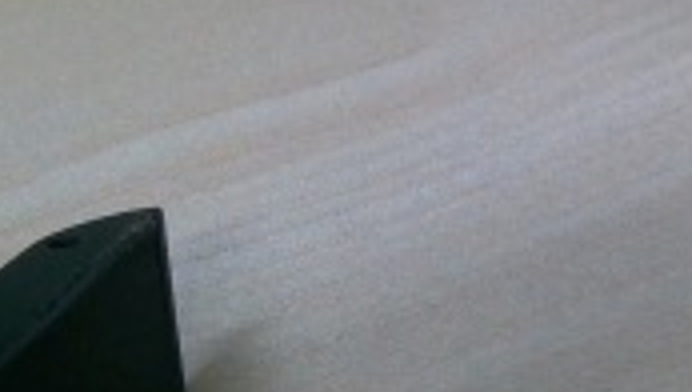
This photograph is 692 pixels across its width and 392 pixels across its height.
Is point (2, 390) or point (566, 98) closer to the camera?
point (2, 390)

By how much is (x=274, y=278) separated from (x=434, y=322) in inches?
0.81

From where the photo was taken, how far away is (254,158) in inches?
4.63

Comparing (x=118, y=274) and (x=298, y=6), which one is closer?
(x=118, y=274)

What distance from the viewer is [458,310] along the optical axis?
0.338ft

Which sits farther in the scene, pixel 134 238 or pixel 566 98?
pixel 566 98

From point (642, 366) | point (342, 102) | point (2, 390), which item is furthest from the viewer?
point (342, 102)

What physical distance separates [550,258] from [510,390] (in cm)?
1.7

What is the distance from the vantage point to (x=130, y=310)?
0.084m

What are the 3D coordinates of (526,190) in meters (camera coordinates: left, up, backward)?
(-0.023, 0.001, -0.109)

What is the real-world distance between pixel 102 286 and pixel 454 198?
46mm

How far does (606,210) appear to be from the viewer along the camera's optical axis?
0.106 m

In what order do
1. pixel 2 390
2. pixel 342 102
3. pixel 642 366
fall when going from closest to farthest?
pixel 2 390 → pixel 642 366 → pixel 342 102

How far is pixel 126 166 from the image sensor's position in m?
0.120

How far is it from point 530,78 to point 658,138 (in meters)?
0.019

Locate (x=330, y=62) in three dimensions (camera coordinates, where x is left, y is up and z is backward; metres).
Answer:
(0.002, 0.019, -0.123)

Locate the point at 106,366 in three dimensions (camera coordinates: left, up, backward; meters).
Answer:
(0.021, -0.015, -0.081)

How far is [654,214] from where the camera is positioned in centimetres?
10.4

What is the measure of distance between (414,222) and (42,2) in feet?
0.218

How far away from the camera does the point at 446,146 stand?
0.373 feet

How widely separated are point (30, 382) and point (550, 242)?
60 mm

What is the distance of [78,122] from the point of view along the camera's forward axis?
125mm

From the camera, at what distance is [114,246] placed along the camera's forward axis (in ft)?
0.273
